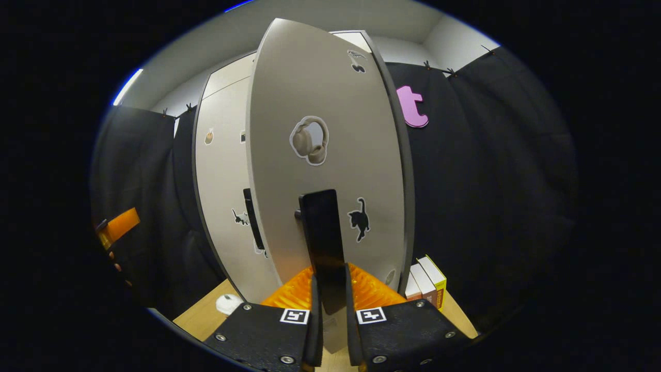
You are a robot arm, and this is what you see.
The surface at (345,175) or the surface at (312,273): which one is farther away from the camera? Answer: the surface at (345,175)
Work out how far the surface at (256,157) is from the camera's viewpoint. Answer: 9.5 centimeters
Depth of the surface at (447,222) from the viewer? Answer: 58.1 centimeters
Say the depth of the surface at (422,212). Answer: 60.0 centimeters
